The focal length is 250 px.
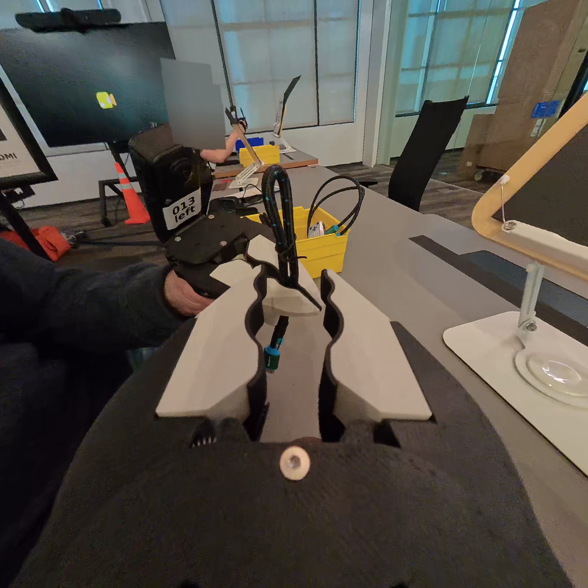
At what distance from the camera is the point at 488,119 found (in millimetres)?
3150

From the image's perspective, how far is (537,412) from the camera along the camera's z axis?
11.02 inches

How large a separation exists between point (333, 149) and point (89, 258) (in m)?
4.460

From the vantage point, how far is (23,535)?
20.5 centimetres

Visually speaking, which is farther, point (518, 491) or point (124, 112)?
point (124, 112)

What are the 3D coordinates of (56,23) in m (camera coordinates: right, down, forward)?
(-2.270, -2.593, 2.361)

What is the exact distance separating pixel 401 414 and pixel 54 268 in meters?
0.464

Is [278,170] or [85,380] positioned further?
[85,380]

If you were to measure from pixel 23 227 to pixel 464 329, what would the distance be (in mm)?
1048

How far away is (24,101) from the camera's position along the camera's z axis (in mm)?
2622

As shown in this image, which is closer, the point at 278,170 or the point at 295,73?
the point at 278,170

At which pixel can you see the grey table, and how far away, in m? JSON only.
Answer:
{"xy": [397, 254], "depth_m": 0.609}

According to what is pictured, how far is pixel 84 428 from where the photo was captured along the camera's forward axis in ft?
0.914

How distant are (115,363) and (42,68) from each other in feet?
13.026

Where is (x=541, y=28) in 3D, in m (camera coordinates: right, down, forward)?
(2.440, -2.616, 2.431)

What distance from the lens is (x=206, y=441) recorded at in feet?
0.208

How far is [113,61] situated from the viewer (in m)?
2.601

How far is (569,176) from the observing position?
10.44 inches
